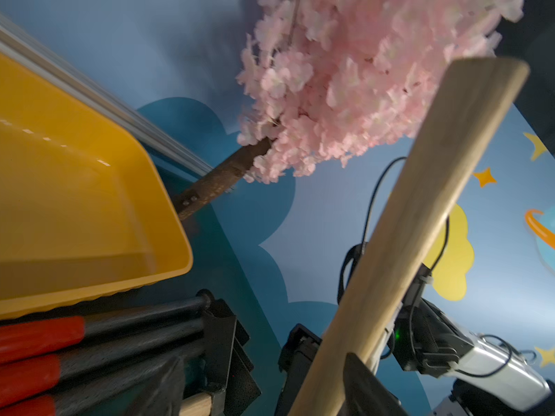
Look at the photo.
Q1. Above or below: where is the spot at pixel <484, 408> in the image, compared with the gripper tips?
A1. below

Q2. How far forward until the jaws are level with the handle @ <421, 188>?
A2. approx. 2.8 centimetres

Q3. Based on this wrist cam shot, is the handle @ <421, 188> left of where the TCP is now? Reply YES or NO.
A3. NO

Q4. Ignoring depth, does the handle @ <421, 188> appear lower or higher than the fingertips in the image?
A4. higher

